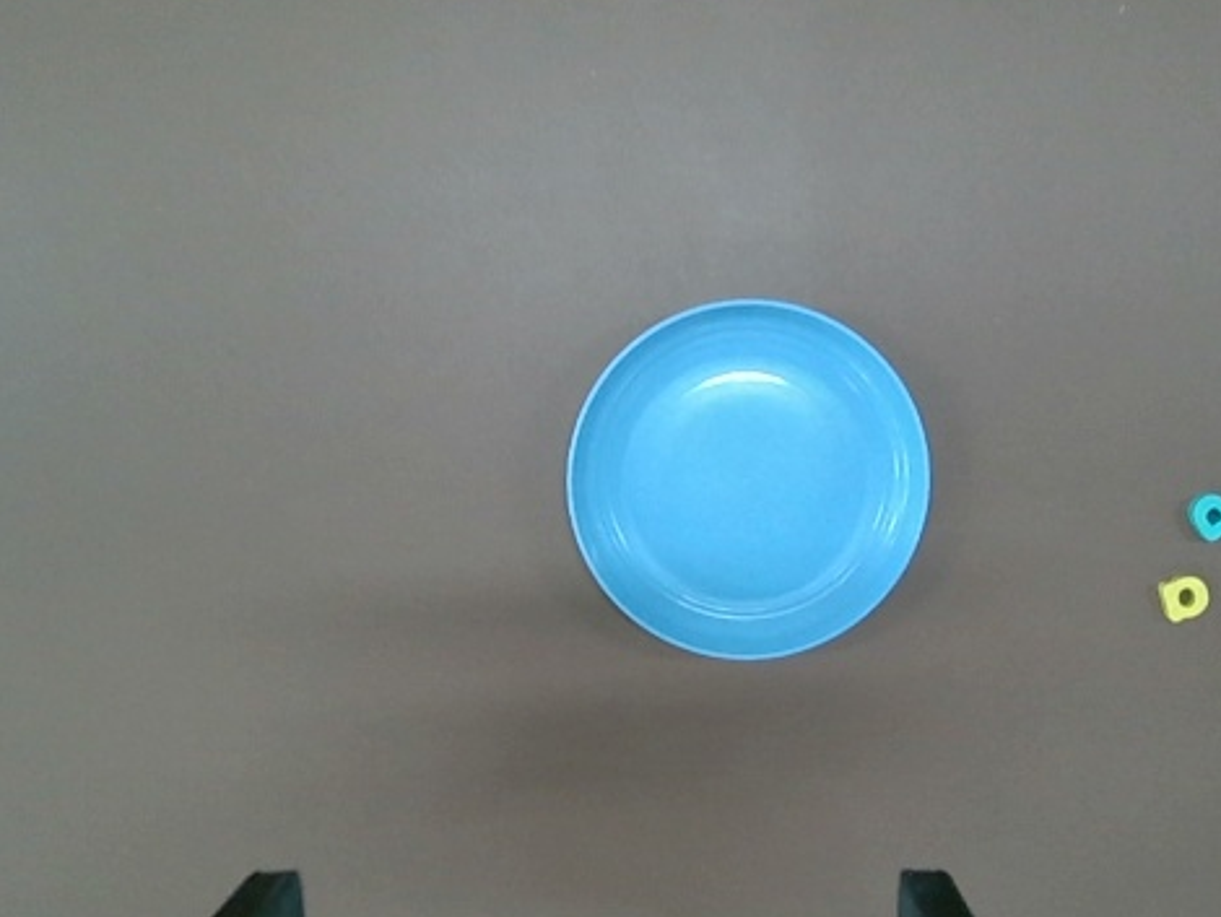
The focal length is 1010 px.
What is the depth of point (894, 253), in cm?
55.5
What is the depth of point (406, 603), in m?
0.58
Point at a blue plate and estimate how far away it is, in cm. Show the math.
Location: (749, 463)
Edge pixels: (567, 480), (928, 480)
Size in pixels = 928 − 567 = 361 px
True size ≈ 19.7 cm
Distance = focal length × true size ÷ size in pixels = 1010 × 19.7 ÷ 361 = 55.1 cm
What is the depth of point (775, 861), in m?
0.60
